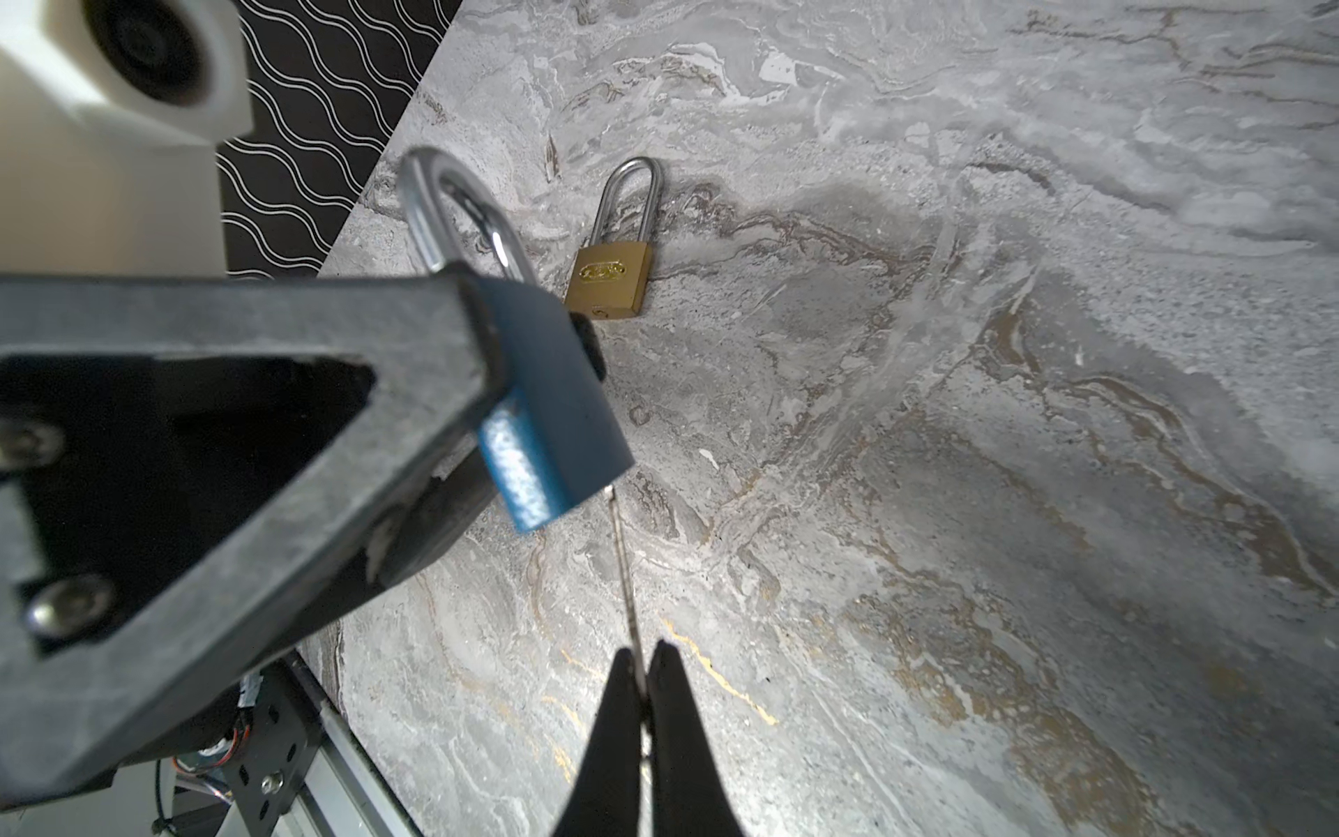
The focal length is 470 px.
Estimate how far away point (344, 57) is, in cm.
55.1
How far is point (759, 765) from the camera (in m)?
0.20
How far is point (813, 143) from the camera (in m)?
0.28
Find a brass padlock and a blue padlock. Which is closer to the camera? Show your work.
Brass padlock: at (607, 286), depth ≈ 30.1 cm
Blue padlock: at (555, 451), depth ≈ 6.6 cm
Depths: 6.6 < 30.1
Answer: blue padlock
